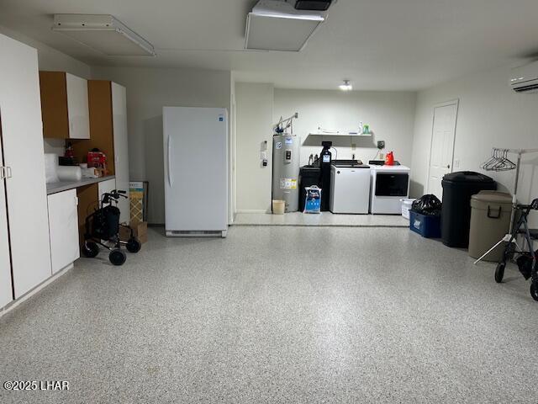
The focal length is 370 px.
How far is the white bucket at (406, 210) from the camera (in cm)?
680.1
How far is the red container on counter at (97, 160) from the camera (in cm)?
480.5
